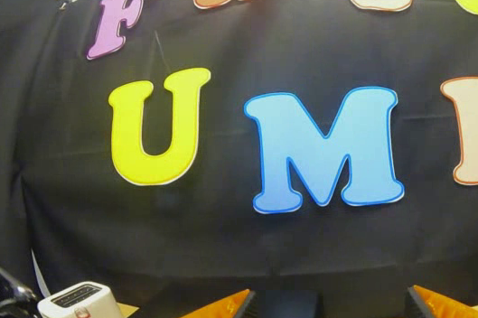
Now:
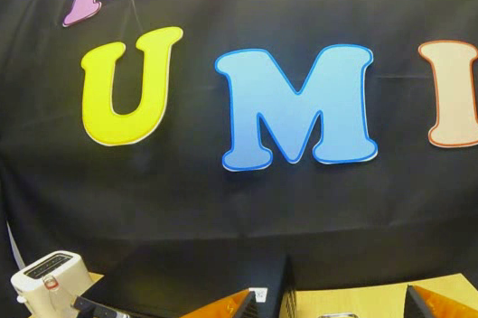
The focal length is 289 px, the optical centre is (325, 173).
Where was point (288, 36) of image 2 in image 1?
[314, 79]
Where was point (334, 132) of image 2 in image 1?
[362, 175]
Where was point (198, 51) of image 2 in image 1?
[226, 93]
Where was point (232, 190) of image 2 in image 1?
[263, 231]
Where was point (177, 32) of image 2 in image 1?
[205, 73]
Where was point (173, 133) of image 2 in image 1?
[204, 175]
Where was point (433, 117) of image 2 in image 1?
[457, 156]
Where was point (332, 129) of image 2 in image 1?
[360, 172]
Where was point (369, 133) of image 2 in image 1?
[395, 174]
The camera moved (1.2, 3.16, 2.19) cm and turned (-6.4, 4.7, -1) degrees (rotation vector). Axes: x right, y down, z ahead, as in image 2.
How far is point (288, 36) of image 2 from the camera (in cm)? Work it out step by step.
In image 1: (314, 79)
Lens distortion: too large to triangulate
Depth ≈ 56.7 cm
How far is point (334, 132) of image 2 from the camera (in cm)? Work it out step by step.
In image 1: (362, 175)
Lens distortion: too large to triangulate
Depth ≈ 60.4 cm
